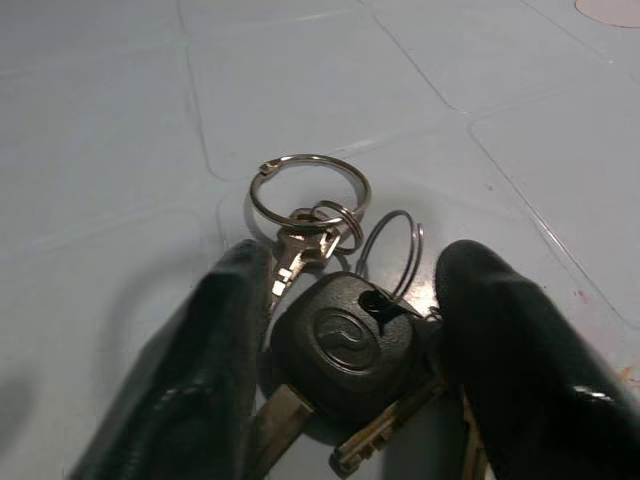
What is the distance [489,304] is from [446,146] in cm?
10.0

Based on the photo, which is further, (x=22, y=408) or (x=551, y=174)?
(x=551, y=174)

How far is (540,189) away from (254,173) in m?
0.105

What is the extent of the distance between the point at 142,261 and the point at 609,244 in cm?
14.9

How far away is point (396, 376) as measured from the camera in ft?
0.301

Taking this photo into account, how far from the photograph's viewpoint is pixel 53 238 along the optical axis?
0.124m

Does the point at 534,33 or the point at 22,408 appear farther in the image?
the point at 534,33

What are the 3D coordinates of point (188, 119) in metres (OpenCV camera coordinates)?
(-0.053, -0.047, 0.165)

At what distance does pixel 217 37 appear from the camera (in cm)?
21.1

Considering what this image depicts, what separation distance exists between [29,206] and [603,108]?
23.8 centimetres

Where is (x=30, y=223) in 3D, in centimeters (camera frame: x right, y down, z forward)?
(-9.1, -0.3, 12.7)

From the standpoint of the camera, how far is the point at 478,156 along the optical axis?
15.9 cm

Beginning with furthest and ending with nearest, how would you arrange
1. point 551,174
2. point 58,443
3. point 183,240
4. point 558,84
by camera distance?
point 558,84 > point 551,174 > point 183,240 > point 58,443

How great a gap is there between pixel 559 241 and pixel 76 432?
0.479ft

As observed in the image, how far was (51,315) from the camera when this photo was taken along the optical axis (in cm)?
10.7

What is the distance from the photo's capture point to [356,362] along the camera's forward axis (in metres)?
0.091

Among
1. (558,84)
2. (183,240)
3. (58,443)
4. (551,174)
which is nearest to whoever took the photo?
(58,443)

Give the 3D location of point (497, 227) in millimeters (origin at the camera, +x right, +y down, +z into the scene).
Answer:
(59, -2, 135)

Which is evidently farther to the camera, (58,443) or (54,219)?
(54,219)

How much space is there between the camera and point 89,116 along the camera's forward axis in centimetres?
16.3

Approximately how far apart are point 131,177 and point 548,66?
208 mm

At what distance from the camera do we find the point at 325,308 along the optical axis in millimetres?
99

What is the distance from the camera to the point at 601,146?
168mm
